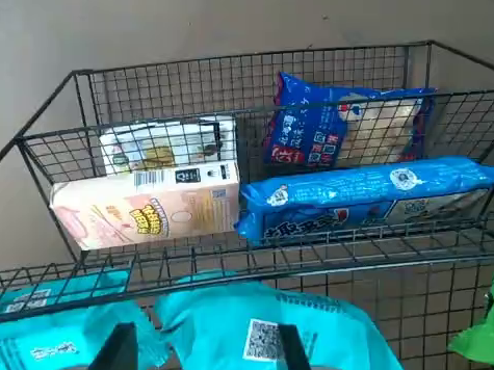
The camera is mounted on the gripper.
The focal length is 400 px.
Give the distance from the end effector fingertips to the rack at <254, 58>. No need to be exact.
410 millimeters.
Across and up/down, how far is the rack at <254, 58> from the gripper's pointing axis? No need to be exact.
36 millimeters to the right, then 186 millimeters up.
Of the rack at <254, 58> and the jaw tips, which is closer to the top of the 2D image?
The rack at <254, 58>.
